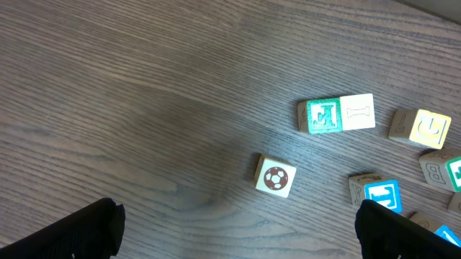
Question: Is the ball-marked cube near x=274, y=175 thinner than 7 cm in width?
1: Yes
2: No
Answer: 1

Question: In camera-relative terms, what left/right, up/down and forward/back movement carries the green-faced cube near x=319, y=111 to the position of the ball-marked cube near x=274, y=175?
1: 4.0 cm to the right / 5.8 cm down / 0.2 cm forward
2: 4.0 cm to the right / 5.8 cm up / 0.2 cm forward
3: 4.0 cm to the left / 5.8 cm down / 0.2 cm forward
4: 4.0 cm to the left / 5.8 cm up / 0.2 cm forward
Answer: 3

